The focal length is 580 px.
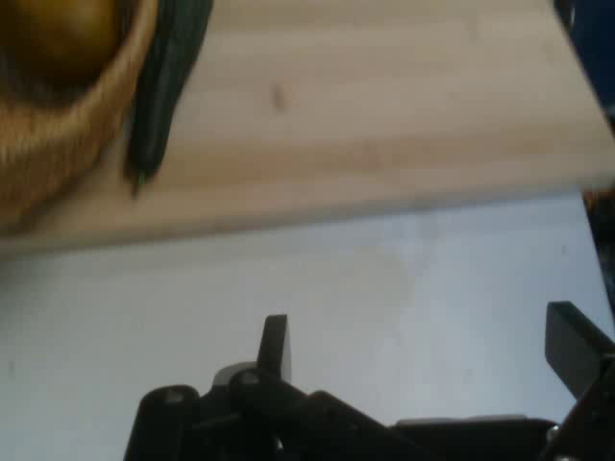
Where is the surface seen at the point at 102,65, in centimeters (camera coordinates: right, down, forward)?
(-10.9, -8.7, 30.9)

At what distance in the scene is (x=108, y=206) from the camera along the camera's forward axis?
0.308 meters

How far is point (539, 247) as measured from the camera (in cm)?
35.0

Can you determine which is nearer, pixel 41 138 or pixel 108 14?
pixel 41 138

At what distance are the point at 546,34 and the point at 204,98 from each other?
234mm

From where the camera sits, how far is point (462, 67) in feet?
1.227

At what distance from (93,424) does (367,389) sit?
5.35 inches

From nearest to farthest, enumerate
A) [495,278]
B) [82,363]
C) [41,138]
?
1. [41,138]
2. [82,363]
3. [495,278]

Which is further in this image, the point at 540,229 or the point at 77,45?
the point at 540,229

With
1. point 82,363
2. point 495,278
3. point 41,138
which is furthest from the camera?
point 495,278

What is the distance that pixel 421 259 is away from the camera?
33.9 centimetres

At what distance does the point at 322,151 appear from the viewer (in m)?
0.336

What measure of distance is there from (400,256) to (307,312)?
0.212ft

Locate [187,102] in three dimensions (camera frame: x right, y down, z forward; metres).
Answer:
(-0.070, -0.075, 0.340)

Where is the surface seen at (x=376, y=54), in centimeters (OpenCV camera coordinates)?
(4.3, -11.2, 37.2)

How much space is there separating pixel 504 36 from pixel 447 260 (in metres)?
0.163

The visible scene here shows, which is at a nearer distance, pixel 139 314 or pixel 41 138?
pixel 41 138

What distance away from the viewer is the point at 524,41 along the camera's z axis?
39.0 centimetres

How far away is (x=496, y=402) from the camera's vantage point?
0.309m

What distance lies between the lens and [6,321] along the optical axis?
29.8 centimetres

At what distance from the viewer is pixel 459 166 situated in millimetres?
341

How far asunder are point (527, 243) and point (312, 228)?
130 millimetres

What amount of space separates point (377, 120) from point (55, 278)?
0.659 feet
